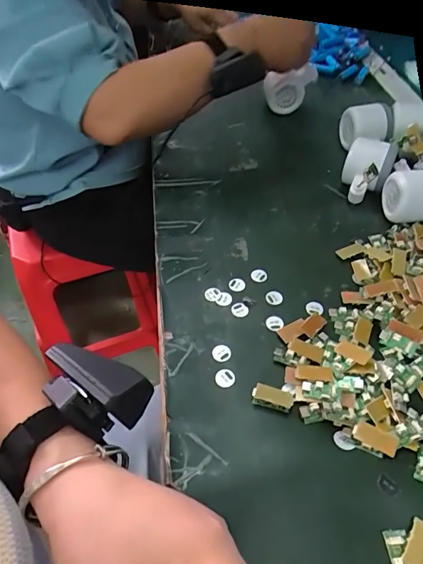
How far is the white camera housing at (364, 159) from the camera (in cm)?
53.1
